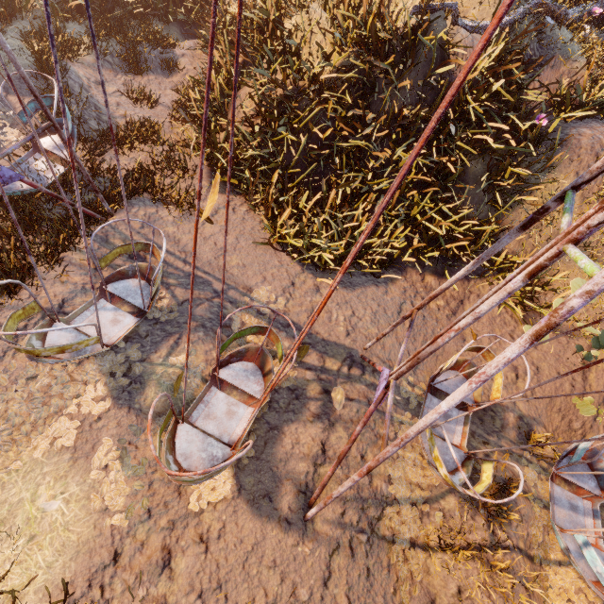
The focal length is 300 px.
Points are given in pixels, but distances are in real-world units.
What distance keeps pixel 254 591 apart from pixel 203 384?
2.84 metres

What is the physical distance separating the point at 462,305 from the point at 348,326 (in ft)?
11.3

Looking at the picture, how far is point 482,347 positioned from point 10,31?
15.6 m

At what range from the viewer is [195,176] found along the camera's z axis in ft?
25.3

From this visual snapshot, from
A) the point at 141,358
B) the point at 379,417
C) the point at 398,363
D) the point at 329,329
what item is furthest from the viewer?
the point at 329,329

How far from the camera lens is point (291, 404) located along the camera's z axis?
17.6 ft

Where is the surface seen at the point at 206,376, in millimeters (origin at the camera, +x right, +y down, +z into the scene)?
(-1679, 1298, 5293)

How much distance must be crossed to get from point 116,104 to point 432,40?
8.96 m

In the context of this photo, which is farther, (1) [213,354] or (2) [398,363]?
(1) [213,354]

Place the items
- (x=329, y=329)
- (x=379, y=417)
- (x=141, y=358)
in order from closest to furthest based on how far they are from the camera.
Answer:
(x=141, y=358)
(x=379, y=417)
(x=329, y=329)

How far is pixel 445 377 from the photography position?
18.8ft

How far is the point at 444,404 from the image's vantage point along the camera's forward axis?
2275mm

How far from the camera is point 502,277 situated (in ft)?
24.7

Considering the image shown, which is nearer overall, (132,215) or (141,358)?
(141,358)

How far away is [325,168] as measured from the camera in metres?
8.36

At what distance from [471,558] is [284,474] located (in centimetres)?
303

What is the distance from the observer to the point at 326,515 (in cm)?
430

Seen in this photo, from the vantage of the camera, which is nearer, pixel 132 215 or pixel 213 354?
pixel 213 354

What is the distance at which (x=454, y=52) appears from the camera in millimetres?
7133

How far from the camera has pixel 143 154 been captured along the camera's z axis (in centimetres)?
811

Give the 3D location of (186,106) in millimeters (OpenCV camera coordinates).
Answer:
(-3511, -5947, 9172)

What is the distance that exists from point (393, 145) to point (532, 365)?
6.12 m

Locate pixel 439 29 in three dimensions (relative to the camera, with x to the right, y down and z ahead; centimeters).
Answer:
(295, -586, 650)
